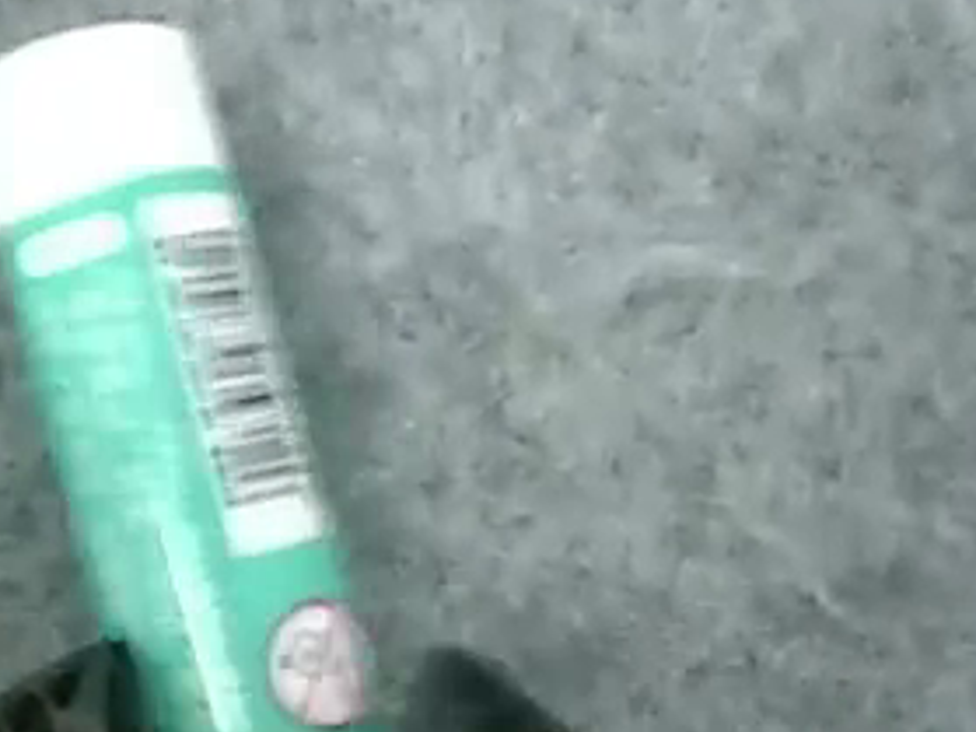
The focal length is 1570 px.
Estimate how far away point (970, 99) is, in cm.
15.2
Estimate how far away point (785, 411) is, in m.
0.145
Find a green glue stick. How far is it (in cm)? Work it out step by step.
Position in the image: (166, 481)
Edge pixels: (88, 589), (332, 525)
Apparent size = √((332 - 88)² + (589 - 525)²) = 252 px
Actual size ≈ 2.0 cm
Depth = focal length · actual size / apparent size = 1570 · 2.0 / 252 = 12.5 cm
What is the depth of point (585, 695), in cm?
14.0
